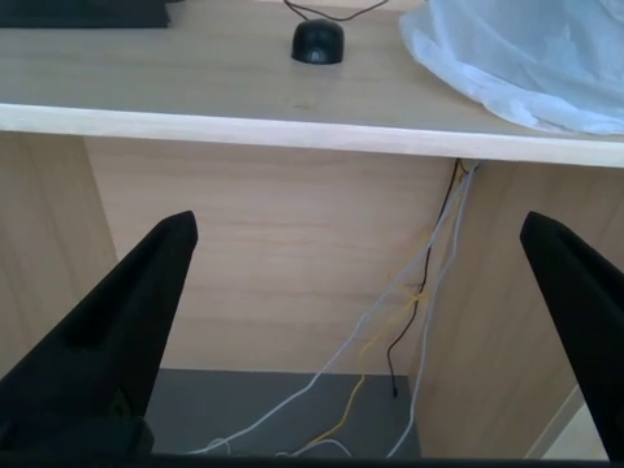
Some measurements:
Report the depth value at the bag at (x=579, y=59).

The bag at (x=579, y=59) is at a depth of 274 millimeters.

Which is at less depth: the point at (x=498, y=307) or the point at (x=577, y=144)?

For the point at (x=498, y=307) versus the point at (x=577, y=144), closer to the camera is the point at (x=577, y=144).

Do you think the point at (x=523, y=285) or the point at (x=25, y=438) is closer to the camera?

Of the point at (x=523, y=285) and the point at (x=25, y=438), the camera is closer to the point at (x=25, y=438).

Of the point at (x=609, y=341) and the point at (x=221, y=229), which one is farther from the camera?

Ranking the point at (x=221, y=229) and the point at (x=609, y=341) by depth, the farther comes out as the point at (x=221, y=229).

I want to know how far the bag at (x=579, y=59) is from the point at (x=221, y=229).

The point at (x=221, y=229) lies at a distance from the bag at (x=579, y=59) of about 768 millimeters.

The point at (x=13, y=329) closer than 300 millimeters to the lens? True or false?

False.

